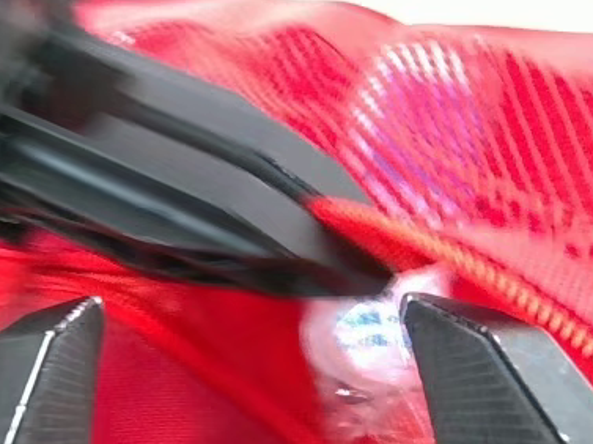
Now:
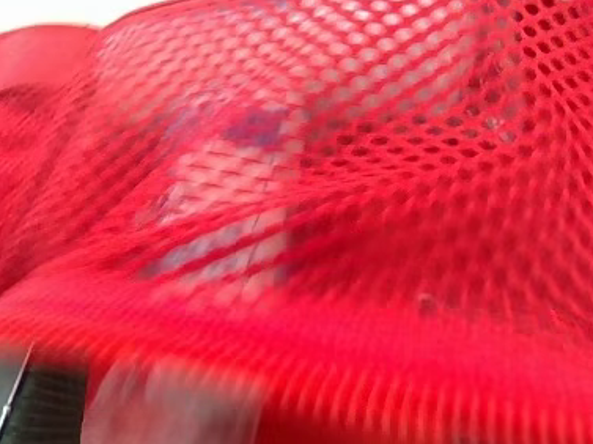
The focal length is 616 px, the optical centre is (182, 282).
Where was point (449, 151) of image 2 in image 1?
moved
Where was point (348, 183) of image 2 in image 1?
moved
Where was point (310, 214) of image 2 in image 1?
moved
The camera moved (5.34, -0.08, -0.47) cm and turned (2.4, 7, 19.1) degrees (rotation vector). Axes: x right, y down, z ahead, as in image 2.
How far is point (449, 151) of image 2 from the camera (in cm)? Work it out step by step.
Same point in image 1: it moved, so can't triangulate
Depth ≈ 7.9 cm
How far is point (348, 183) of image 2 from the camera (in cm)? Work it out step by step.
Same point in image 1: it moved, so can't triangulate
Depth ≈ 7.6 cm
